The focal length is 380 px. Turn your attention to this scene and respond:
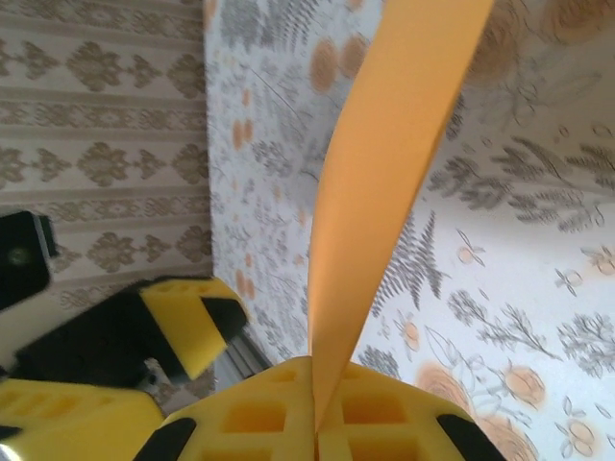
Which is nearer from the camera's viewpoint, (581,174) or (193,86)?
(581,174)

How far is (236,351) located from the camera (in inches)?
22.94

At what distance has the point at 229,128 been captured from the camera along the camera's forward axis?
51.3 centimetres

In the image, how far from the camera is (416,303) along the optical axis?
0.231 meters

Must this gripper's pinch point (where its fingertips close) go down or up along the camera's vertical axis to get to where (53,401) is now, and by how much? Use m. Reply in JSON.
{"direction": "down", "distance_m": 0.021}

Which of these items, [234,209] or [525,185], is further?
[234,209]

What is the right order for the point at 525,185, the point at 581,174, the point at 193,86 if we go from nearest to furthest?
the point at 581,174, the point at 525,185, the point at 193,86

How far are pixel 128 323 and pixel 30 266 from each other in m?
0.060

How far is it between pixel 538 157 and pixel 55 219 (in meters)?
0.628

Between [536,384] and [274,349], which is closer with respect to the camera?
[536,384]

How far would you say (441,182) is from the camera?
205mm

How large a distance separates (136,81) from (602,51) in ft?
1.981

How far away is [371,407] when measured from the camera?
71mm

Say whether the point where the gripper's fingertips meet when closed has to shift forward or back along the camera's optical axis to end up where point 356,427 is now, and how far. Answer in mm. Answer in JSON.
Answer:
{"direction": "back", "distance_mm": 34}

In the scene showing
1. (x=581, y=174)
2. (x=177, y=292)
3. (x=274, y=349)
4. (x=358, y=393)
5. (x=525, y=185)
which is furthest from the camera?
(x=274, y=349)

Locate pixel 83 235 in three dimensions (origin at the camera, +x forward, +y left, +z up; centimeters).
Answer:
(58.3, 35.6, -0.9)

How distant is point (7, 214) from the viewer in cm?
16.1

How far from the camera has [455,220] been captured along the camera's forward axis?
0.655ft

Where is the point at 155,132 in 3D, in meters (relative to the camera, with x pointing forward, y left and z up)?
(0.605, 0.252, 0.159)

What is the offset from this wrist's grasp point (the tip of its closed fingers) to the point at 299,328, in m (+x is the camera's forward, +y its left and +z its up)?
(0.286, 0.012, -0.064)

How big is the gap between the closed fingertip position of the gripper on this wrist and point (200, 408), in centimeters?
3.5

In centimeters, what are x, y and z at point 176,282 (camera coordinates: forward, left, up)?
(21.1, 7.6, -3.0)

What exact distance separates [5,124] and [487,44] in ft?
1.996

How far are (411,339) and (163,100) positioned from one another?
549 millimetres

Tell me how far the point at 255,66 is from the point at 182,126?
0.849 feet

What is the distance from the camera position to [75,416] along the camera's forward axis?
114 millimetres

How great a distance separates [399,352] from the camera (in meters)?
0.249
